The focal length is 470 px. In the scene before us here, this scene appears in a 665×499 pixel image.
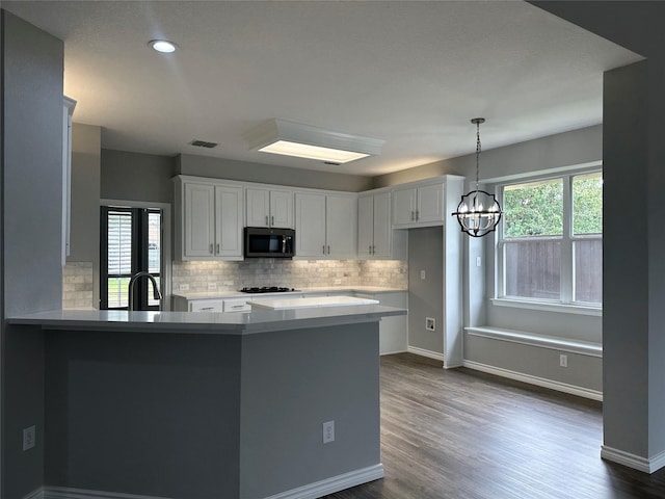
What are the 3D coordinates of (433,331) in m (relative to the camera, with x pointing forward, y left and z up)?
(6.36, -1.38, -1.11)

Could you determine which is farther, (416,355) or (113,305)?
(416,355)

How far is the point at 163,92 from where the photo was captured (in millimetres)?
3582

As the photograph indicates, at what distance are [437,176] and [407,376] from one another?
2.57 m

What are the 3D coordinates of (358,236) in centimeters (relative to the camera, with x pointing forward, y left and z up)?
(716, -41, 20)

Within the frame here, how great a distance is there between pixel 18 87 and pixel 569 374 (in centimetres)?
507

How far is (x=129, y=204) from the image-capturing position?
5586mm

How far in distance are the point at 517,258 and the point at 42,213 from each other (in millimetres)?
4941

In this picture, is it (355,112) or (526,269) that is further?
(526,269)

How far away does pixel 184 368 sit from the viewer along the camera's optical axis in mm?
2461

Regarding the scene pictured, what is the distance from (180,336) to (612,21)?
121 inches

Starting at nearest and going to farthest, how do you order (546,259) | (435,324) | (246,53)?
(246,53) → (546,259) → (435,324)

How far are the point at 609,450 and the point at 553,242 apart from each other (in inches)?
103

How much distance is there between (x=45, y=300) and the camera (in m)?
2.60

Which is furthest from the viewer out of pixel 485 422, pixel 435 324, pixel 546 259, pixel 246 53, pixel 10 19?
pixel 435 324

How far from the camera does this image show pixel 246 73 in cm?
321

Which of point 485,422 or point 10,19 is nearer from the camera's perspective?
point 10,19

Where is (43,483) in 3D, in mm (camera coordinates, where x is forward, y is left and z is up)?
(2547, 1582, -1281)

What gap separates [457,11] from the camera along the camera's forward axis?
2.41 meters

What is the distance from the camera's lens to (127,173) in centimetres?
560

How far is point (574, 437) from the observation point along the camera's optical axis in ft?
11.6

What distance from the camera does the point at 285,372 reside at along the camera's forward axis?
2570 mm

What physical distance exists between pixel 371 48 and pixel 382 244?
410cm
